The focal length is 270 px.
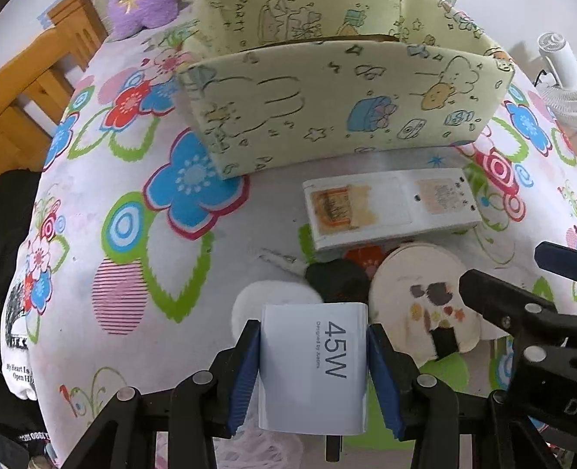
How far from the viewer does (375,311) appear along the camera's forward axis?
0.453 feet

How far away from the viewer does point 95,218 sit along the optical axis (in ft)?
0.597

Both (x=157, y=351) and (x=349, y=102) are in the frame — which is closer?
(x=349, y=102)

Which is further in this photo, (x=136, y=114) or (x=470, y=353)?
(x=136, y=114)

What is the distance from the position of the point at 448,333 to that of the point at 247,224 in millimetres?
143

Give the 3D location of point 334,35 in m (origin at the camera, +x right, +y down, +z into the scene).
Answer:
(0.040, -0.199, 0.207)

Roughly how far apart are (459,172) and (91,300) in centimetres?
29.3

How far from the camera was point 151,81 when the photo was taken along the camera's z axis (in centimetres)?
23.4

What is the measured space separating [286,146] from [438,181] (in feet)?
0.342

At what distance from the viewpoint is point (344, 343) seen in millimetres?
96

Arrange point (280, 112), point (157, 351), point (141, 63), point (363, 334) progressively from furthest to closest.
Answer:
point (141, 63)
point (157, 351)
point (280, 112)
point (363, 334)

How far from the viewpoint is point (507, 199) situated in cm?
17.3

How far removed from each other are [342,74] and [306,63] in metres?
0.019

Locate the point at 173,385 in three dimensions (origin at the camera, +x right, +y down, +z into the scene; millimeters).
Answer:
(-78, 95, 141)

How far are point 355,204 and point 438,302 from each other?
7.8cm

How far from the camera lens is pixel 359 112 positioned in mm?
134

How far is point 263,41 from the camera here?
0.656 ft

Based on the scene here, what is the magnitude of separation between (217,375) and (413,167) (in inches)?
7.34

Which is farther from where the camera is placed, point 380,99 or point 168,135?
point 168,135

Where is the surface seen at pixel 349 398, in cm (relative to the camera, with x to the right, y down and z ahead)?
(2.3, 6.4, 8.8)

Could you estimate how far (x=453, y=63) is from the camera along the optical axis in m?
0.098

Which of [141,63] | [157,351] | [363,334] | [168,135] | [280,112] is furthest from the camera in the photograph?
[141,63]

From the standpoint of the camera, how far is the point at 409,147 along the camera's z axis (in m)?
0.179
